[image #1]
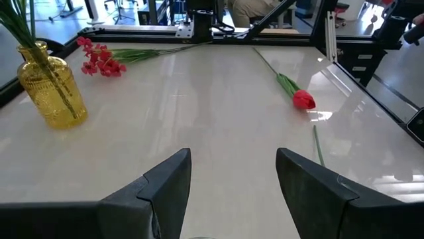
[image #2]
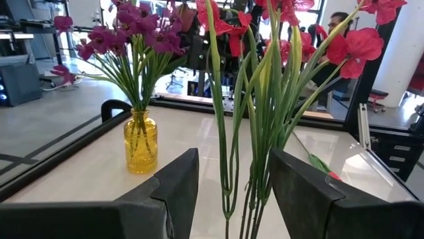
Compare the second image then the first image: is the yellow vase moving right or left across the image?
left

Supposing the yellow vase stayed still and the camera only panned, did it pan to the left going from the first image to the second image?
yes

